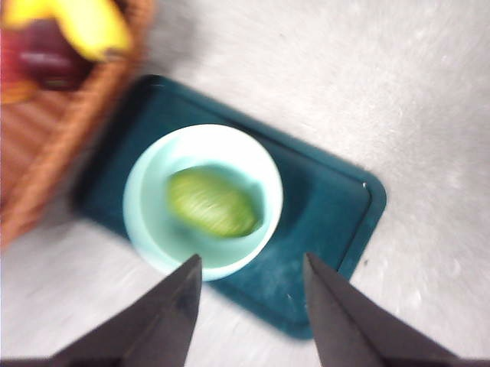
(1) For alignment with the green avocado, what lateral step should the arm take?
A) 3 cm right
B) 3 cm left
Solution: B
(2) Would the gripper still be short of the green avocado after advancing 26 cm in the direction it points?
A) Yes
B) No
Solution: B
